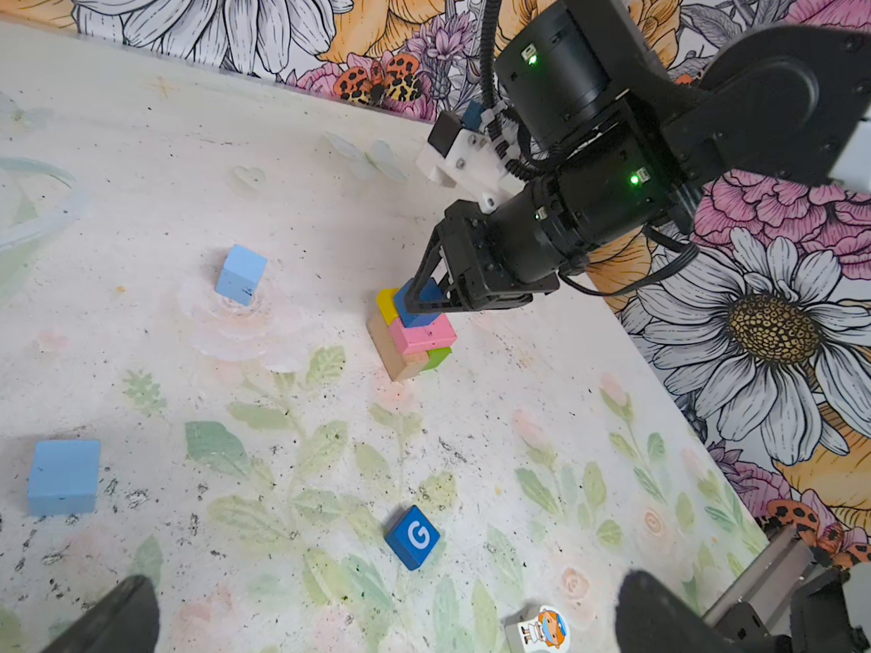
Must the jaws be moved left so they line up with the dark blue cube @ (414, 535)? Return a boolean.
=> false
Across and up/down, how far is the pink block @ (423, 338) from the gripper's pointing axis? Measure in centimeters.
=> Move the gripper 3.4 cm right and 10.5 cm down.
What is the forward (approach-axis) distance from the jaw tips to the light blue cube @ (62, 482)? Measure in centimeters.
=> 13.2 cm in the pointing direction.
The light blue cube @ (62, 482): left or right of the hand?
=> Left!
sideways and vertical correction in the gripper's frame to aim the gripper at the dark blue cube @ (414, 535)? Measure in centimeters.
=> It's 2.0 cm right and 19.0 cm down.
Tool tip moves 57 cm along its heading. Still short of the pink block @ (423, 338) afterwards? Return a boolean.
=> false
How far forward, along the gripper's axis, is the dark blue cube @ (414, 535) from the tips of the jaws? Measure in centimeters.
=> 18.6 cm ahead.
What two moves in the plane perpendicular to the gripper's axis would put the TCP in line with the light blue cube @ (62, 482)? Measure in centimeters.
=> Move 17.0 cm left and 9.0 cm down.
